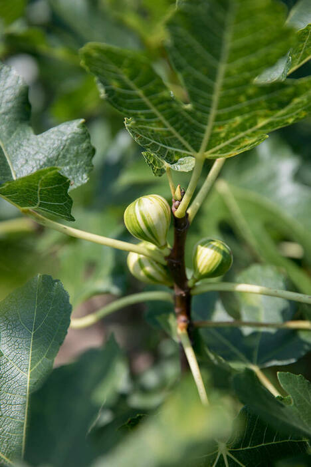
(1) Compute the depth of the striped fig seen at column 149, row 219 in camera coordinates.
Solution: 35.2 cm
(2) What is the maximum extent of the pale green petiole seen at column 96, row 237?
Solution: 8.7 cm
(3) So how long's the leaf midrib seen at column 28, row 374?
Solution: 10.2 cm
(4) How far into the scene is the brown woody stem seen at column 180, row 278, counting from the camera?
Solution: 38.0 cm
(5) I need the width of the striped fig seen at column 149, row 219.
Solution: 2.6 cm
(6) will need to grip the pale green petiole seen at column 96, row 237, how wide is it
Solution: 0.5 cm
